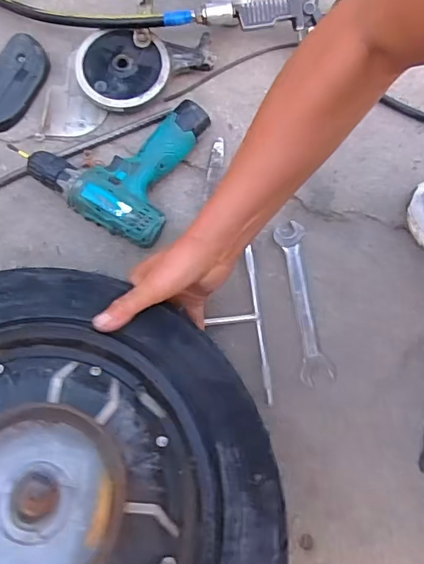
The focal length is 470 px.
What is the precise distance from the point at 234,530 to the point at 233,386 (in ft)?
0.347

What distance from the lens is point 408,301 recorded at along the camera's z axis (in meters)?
0.583

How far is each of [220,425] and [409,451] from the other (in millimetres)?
258

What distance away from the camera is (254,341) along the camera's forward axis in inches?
22.20

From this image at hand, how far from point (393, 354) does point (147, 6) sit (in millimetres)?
525

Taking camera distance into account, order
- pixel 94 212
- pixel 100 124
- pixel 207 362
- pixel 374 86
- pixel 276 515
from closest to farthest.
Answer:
pixel 374 86
pixel 276 515
pixel 207 362
pixel 94 212
pixel 100 124

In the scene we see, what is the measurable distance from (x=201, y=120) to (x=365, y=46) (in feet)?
0.899

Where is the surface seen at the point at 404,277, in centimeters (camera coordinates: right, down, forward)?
(22.9, -1.1, 58.6)

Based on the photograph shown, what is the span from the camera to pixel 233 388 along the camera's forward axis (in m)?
0.437

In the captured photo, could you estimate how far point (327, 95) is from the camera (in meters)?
0.351

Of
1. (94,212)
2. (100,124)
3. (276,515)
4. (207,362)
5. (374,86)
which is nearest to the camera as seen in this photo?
(374,86)

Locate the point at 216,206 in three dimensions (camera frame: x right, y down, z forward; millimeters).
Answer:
(3, -70, 415)

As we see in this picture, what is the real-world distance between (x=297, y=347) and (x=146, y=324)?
0.676ft

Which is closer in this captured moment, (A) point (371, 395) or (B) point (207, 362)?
(B) point (207, 362)

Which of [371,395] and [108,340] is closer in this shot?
[108,340]

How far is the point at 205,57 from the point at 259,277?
0.294 meters

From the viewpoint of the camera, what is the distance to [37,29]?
59.3 centimetres

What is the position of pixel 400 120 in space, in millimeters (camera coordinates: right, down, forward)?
(246, -216, 606)

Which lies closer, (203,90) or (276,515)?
(276,515)

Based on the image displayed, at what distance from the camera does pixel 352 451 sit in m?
0.562

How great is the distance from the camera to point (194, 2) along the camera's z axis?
629mm

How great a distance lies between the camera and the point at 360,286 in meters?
0.583

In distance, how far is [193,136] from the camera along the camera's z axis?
561mm
